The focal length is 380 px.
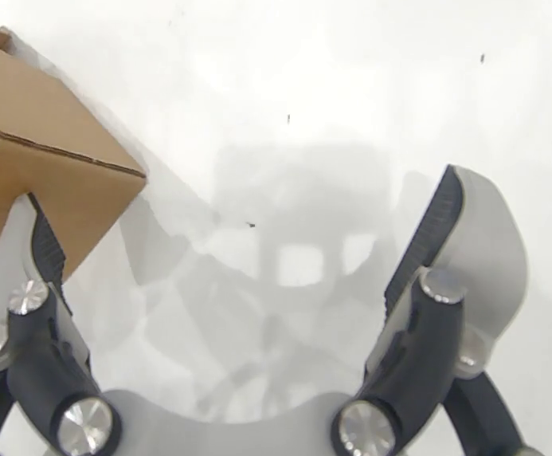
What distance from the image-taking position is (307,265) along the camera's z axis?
161 millimetres

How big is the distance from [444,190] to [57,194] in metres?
0.120

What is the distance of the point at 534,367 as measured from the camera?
14.9 centimetres

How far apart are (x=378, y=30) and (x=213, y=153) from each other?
87 mm

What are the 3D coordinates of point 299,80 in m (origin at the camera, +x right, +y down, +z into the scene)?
(0.013, -0.064, 0.163)

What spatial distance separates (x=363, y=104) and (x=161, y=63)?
9.6 centimetres

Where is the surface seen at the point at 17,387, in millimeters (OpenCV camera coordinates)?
(-47, 30, 69)

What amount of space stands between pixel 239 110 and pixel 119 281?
95 mm

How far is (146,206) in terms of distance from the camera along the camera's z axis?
0.172 metres

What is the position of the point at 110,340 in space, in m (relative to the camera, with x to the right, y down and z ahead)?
(-0.073, 0.051, 0.173)

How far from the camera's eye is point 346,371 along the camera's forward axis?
15.8 centimetres

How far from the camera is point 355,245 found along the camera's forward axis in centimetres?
15.9

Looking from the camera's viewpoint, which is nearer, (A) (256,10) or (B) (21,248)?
(B) (21,248)

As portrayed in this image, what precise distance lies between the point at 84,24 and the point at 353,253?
17.7 cm

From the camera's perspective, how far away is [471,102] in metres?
0.153

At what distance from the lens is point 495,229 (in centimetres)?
8.9

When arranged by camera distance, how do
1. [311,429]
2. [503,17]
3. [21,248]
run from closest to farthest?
[311,429] < [21,248] < [503,17]

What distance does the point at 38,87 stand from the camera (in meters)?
0.149

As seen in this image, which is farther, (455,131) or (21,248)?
(455,131)

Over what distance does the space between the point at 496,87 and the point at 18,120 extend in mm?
173

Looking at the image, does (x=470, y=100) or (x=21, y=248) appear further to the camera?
(x=470, y=100)

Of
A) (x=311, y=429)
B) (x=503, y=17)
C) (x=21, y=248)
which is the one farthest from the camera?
(x=503, y=17)

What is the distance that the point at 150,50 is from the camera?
6.84 inches
